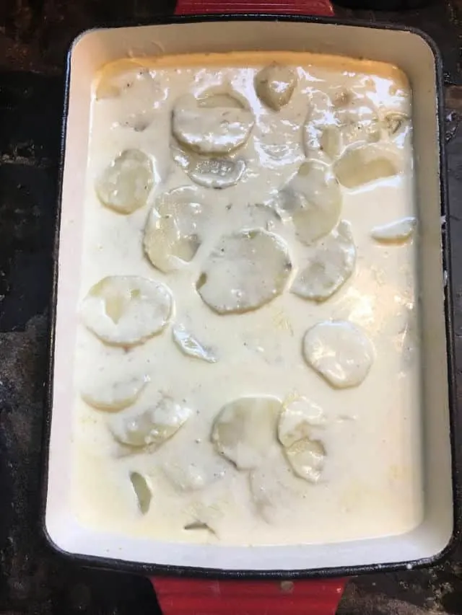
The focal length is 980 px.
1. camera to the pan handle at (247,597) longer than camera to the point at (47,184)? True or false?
False.
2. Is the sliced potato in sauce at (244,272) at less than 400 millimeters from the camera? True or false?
False.
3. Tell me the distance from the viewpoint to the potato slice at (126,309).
614 millimeters.
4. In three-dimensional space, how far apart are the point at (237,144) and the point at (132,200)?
77 millimeters.
